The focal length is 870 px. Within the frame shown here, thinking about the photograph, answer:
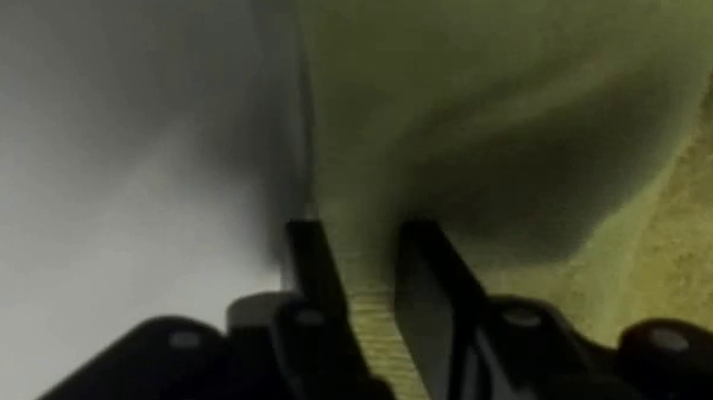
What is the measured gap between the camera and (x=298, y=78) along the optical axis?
0.16m

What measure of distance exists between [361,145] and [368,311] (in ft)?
0.12

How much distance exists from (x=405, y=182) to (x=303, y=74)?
0.091 feet

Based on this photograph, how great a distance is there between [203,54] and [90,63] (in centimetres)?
2.1

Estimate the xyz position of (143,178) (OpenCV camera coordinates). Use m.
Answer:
(-0.042, -0.004, 0.166)

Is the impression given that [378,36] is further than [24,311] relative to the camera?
No

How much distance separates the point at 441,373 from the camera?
0.15 meters

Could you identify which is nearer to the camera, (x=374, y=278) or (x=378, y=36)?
(x=378, y=36)

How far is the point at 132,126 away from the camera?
16.0cm

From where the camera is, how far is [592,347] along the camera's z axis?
0.14 metres

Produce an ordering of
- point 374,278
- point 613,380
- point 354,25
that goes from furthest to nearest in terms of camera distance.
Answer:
point 374,278, point 354,25, point 613,380

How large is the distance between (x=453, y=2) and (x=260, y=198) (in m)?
0.05

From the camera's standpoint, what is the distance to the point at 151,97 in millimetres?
158

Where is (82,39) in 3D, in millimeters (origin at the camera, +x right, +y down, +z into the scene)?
(-49, -29, 150)

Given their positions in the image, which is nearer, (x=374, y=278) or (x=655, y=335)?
(x=655, y=335)

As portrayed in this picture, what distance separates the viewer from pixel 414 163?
164 millimetres

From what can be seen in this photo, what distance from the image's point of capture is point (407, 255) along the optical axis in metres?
0.17

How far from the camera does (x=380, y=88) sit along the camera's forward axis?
155mm

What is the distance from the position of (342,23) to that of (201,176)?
0.141 ft

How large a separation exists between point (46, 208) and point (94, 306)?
25mm

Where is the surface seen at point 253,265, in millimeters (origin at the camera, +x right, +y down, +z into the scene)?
(-21, 14, 180)

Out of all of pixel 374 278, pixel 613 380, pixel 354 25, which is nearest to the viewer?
pixel 613 380

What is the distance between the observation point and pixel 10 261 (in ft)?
0.56
